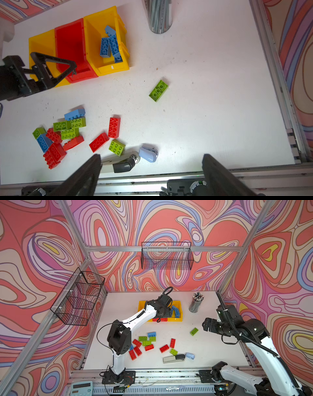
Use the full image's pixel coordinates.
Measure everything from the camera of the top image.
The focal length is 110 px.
- Tell me how far the end effector's fingertips are from the green brick @ 158,90. Round it.
- about 28 cm
